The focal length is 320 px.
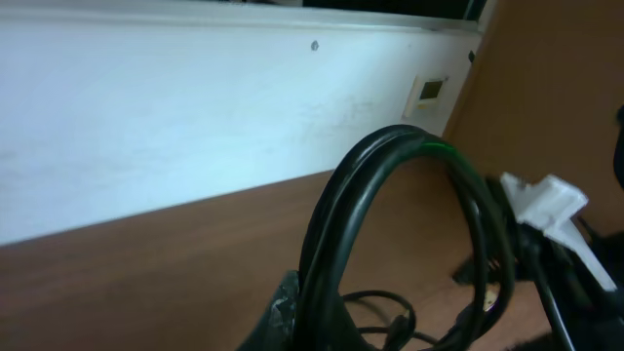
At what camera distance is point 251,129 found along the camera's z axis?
667mm

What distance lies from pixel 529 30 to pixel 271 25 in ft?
2.214

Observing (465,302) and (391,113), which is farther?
(391,113)

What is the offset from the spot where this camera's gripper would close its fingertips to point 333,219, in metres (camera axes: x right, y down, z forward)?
(0.006, -0.023, -0.019)

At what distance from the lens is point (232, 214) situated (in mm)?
680

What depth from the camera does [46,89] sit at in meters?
0.448

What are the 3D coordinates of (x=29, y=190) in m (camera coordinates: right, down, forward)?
(-0.461, 0.024, 0.511)

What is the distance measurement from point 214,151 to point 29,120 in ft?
0.943

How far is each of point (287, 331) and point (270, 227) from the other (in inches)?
24.34

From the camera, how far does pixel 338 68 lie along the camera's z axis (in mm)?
697

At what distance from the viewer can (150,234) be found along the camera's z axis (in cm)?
60.2

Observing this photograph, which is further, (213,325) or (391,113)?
(391,113)

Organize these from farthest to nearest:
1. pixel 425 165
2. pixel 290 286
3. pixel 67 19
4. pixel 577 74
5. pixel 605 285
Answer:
pixel 425 165
pixel 577 74
pixel 67 19
pixel 605 285
pixel 290 286

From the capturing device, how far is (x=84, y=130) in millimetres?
502

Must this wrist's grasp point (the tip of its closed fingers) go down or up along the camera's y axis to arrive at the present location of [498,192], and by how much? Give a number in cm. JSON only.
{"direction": "up", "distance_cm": 2.3}

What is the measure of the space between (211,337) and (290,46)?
20.52 inches

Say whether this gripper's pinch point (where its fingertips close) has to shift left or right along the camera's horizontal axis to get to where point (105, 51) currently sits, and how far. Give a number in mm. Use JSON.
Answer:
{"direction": "left", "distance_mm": 303}

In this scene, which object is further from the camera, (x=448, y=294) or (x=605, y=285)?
(x=448, y=294)

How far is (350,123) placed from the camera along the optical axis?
32.08 inches

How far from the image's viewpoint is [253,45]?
22.41 inches

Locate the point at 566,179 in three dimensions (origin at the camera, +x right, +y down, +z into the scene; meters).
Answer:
(0.649, 0.010, 0.798)

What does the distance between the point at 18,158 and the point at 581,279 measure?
0.685 meters

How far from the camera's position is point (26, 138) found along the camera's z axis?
46.9cm

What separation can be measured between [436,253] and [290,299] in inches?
26.89

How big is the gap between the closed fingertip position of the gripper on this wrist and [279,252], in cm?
54.0

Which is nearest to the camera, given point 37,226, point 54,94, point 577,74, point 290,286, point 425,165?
point 290,286

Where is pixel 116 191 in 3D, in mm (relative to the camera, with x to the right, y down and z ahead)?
(-367, 29, 589)
